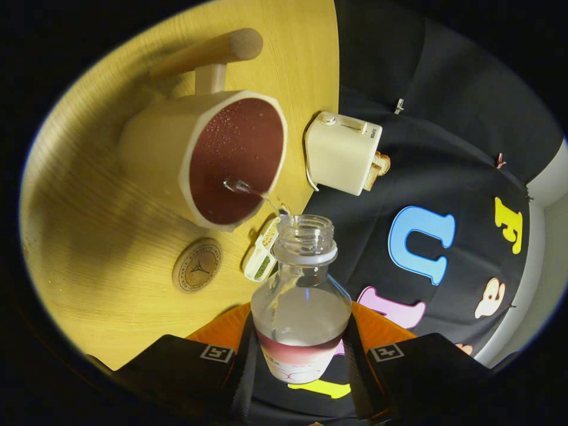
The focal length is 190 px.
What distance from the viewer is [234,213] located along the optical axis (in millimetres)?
105

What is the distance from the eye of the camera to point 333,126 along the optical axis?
0.362 meters

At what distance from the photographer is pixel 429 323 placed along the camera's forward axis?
456 millimetres

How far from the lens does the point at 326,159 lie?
40.8 centimetres

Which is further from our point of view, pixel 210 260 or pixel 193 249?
pixel 210 260

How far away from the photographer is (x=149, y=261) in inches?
6.01

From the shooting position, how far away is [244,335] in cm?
8.6

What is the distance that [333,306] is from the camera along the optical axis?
93mm

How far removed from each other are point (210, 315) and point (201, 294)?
0.232ft

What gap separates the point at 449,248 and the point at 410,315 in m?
0.344

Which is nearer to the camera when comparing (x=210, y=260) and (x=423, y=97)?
(x=210, y=260)

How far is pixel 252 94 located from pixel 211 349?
0.448 feet

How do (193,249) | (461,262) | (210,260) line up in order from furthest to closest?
(461,262) → (210,260) → (193,249)

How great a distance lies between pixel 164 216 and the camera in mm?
161

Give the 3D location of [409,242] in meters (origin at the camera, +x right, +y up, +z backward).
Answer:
(0.456, -0.122, -0.593)

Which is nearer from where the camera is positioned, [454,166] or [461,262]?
[461,262]

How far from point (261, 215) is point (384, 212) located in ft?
1.678

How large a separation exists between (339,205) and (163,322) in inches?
25.94

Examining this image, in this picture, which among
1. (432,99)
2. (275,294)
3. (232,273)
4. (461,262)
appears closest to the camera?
(275,294)

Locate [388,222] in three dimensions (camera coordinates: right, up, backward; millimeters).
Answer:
(380, -38, -635)

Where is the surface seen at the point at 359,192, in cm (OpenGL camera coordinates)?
(19.4, 6.2, -47.4)

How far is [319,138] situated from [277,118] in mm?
305

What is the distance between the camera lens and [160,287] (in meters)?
0.167
